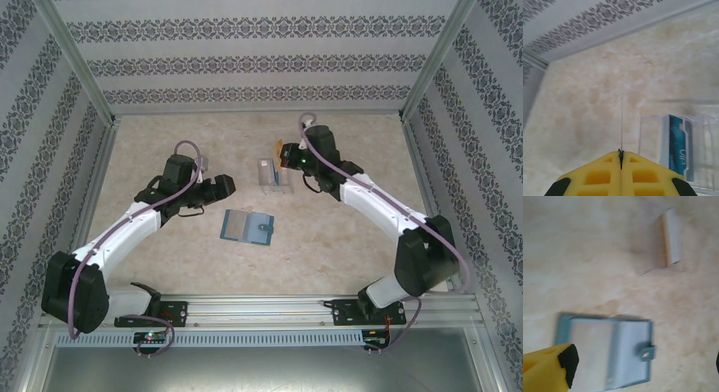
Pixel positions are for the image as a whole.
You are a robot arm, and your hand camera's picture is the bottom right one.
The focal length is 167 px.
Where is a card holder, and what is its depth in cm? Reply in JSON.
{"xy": [667, 242], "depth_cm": 25.3}
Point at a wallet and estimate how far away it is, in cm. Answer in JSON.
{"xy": [610, 354], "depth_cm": 23.9}
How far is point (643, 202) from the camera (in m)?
0.316
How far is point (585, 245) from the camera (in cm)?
23.6
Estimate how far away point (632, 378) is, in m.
0.261
